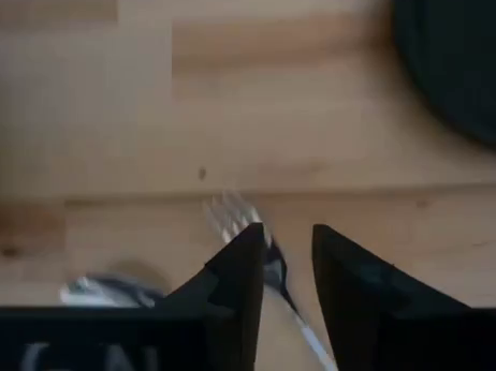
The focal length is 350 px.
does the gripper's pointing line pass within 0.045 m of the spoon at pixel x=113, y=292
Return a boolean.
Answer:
False
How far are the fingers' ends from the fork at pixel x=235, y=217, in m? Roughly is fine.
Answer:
0.08
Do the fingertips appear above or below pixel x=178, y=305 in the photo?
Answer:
Above
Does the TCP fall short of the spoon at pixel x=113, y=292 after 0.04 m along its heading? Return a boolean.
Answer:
True
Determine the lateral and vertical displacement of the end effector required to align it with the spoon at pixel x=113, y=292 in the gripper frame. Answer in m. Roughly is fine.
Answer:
left 0.09 / down 0.06
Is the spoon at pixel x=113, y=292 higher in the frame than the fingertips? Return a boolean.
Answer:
False
